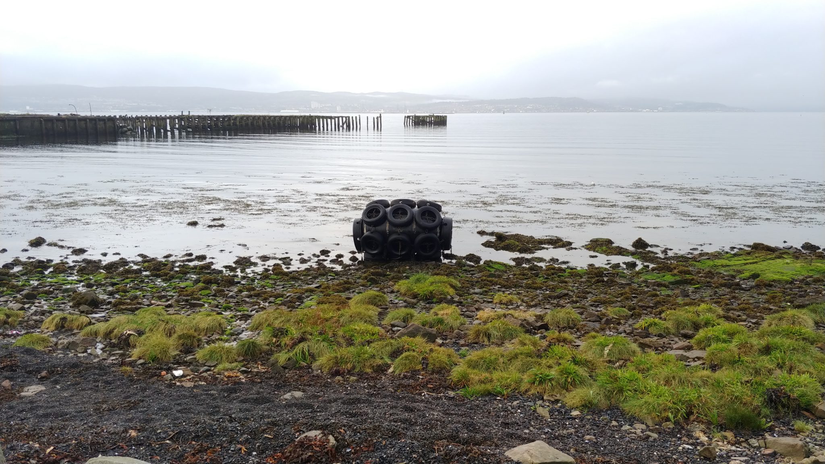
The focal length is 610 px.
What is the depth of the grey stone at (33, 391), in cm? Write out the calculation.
Endpoints: (19, 395), (45, 387)
Real size ≈ 32.2 cm
Apparent size = √((45 − 19)² + (395 − 387)²) = 27 px
Distance = focal length × real size / apparent size = 610 × 32.2 / 27 = 727.5 cm
